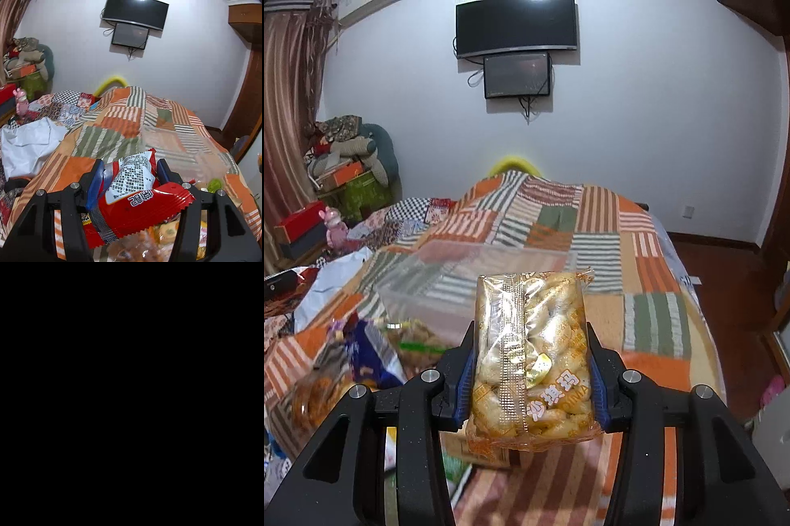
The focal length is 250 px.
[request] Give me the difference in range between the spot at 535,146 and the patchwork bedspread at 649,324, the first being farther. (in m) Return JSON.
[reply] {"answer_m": 1.17}
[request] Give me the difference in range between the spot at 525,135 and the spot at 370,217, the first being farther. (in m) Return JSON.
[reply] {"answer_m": 0.29}
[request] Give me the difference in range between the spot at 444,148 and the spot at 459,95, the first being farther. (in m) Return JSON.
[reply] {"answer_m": 0.22}
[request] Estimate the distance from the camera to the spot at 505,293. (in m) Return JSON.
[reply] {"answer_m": 0.10}
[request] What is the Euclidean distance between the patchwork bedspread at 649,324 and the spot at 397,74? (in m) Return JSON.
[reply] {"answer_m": 2.02}
